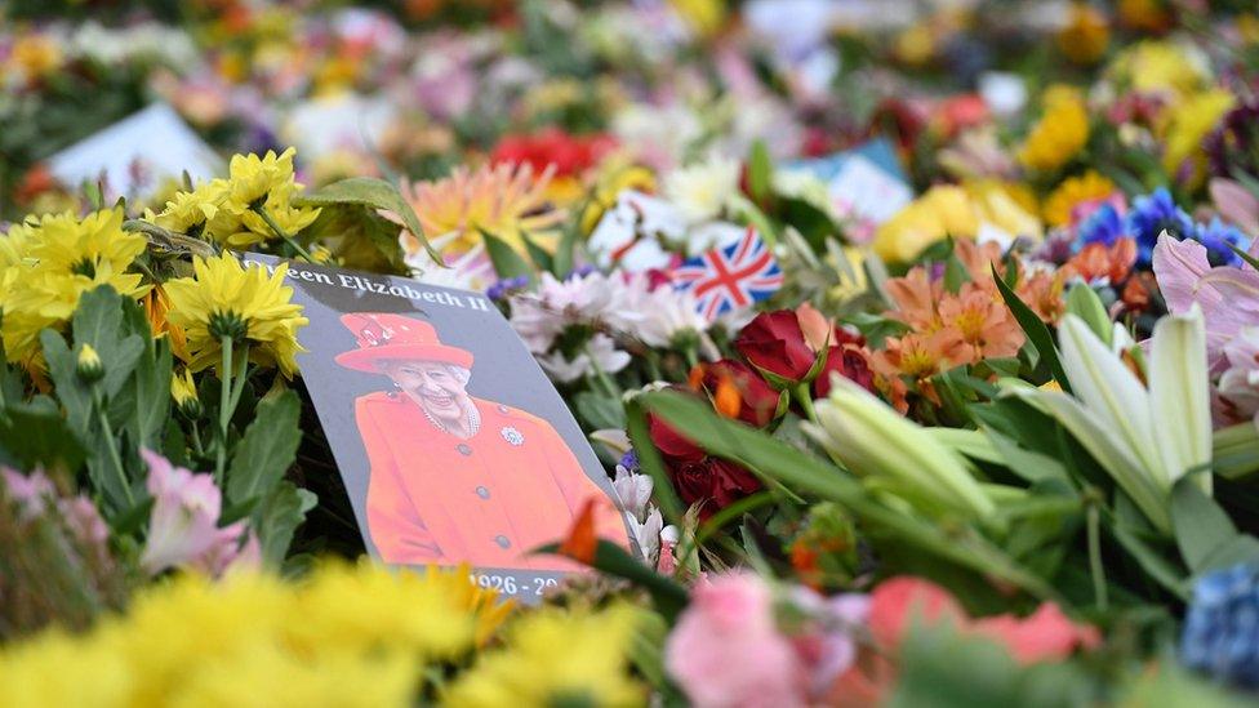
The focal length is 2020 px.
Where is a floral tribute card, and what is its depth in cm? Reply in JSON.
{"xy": [446, 430], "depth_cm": 101.2}
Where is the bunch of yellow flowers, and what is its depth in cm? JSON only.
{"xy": [241, 204], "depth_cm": 106.0}
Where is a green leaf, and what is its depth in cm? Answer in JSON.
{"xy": [828, 488], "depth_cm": 84.3}
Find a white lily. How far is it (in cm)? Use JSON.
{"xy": [1138, 410], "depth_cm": 86.8}
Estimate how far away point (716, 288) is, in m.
1.305
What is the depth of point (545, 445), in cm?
104.5
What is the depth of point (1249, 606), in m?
0.754
